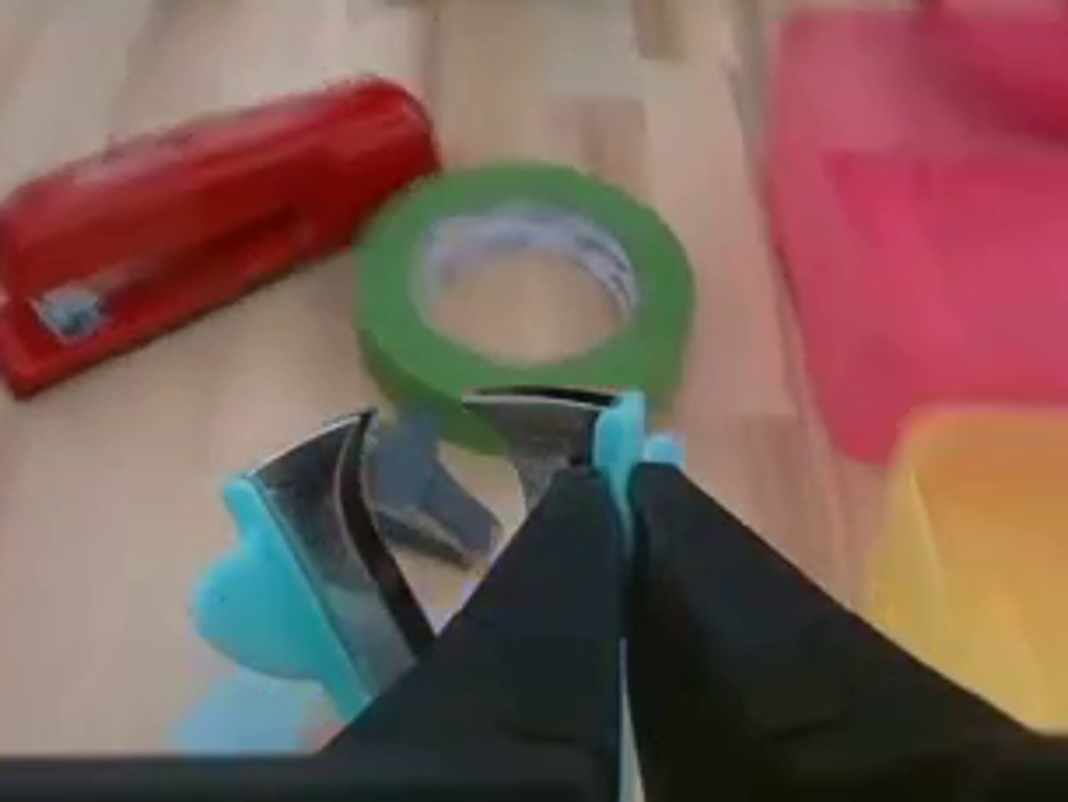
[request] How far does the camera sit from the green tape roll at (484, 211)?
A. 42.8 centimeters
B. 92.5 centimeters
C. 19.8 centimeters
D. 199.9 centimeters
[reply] A
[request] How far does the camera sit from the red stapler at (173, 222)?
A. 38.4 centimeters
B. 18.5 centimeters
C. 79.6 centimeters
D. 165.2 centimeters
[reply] A
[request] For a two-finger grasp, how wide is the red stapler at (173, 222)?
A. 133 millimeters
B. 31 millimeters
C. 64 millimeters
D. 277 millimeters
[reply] C
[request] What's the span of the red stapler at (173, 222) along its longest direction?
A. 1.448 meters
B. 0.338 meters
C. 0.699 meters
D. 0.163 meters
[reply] D
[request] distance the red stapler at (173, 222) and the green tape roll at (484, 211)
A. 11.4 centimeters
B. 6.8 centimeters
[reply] A
